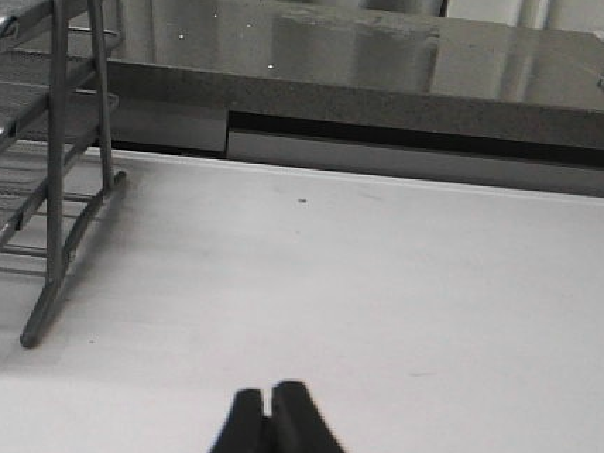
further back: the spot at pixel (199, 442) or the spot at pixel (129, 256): The spot at pixel (129, 256).
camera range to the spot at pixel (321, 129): 29.4 inches.
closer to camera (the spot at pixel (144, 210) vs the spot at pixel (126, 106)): The spot at pixel (144, 210).
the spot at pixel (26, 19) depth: 14.8 inches.
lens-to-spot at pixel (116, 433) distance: 14.2 inches.
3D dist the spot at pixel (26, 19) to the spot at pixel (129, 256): 8.2 inches.
